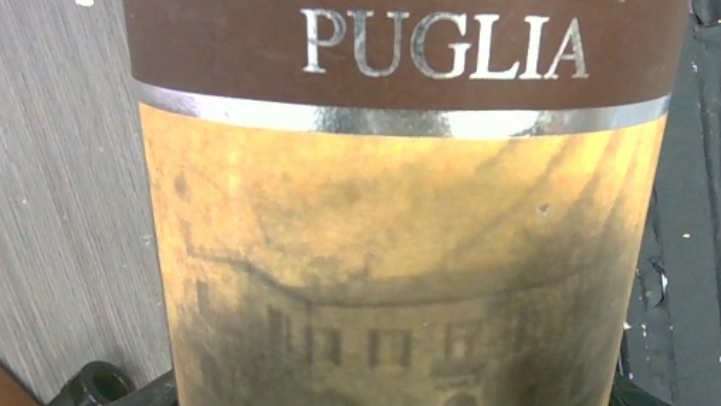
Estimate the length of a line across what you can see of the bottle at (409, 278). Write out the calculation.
True span ≈ 6.0 cm
Edge pixels: (162, 278), (630, 278)
Apparent span = 630 - 162 = 468 px
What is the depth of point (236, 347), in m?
0.071
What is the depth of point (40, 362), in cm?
30.9
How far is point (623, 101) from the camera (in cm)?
6.4
